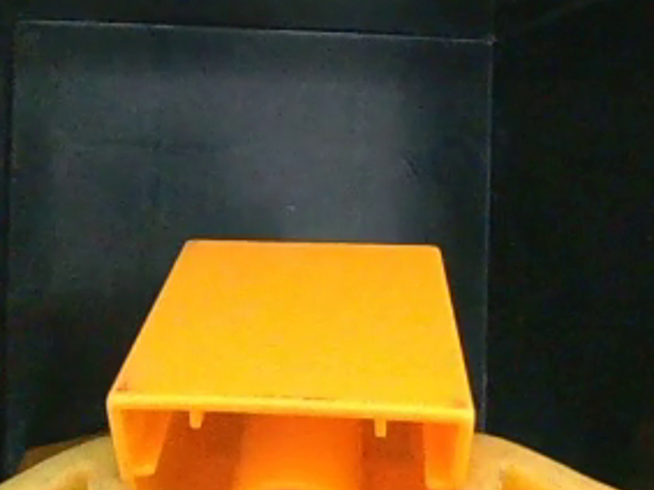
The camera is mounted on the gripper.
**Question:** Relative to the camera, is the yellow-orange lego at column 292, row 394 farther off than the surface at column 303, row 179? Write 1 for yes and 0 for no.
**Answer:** 0

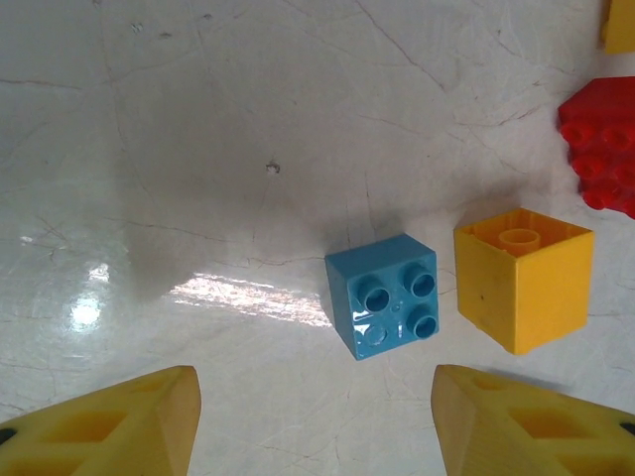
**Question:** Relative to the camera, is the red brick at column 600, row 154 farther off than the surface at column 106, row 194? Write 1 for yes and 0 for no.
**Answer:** 1

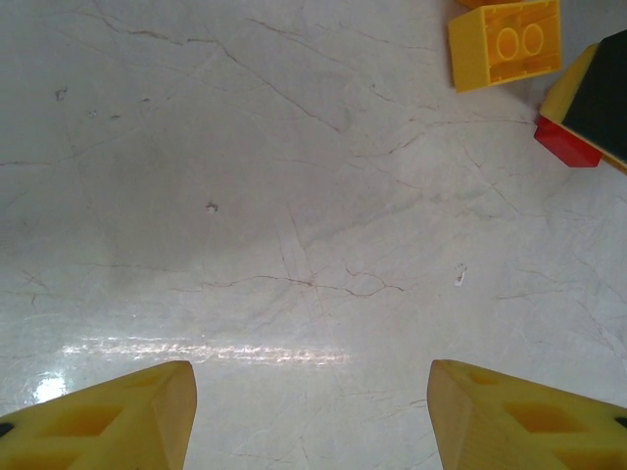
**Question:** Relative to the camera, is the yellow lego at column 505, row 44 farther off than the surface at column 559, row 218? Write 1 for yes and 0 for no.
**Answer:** 0

